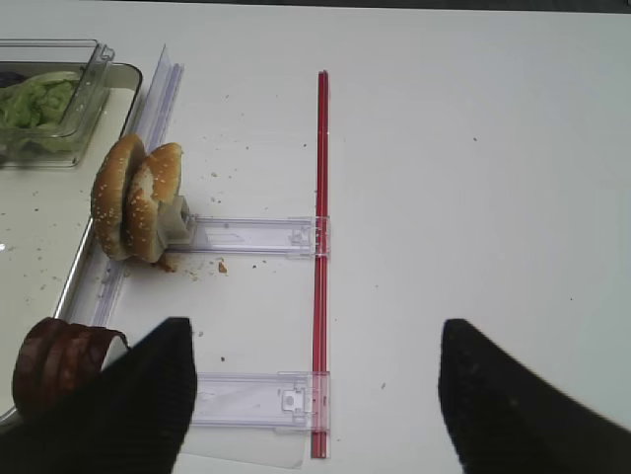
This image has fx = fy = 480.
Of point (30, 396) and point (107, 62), point (30, 396) is higher.
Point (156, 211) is 7.3 centimetres above the tabletop.
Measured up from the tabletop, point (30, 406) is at 5.6 centimetres.
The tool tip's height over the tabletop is 22.1 centimetres.
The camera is 33.7 centimetres above the tabletop.
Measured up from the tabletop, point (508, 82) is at 0.0 centimetres.
